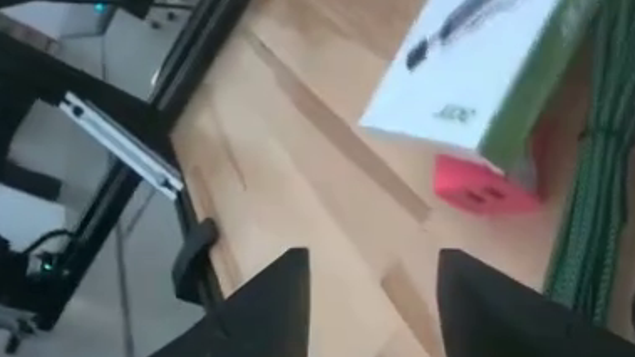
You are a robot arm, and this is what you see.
At what distance from the camera does pixel x=5, y=310 appear?
1. 0.30m
2. 1.27m
3. 2.61m
4. 0.62m
4.

Looking at this photo, would you say pixel x=476, y=235 is nearer to the camera than the box at x=515, y=12?
1. No
2. Yes
1.

Tell me if pixel x=250, y=128 is nearer to the camera than 1m.
1. No
2. Yes
2.

At what distance from the camera does pixel x=568, y=319 appear?
1. 0.41m
2. 0.07m
3. 0.23m
4. 0.13m
2.

Pixel x=345, y=51 and pixel x=211, y=203: which of them is farther from the lens?
1. pixel x=211, y=203
2. pixel x=345, y=51
1.

How far from the camera would you say pixel x=366, y=46 is?
1. 0.35m
2. 0.56m
3. 0.91m
1.

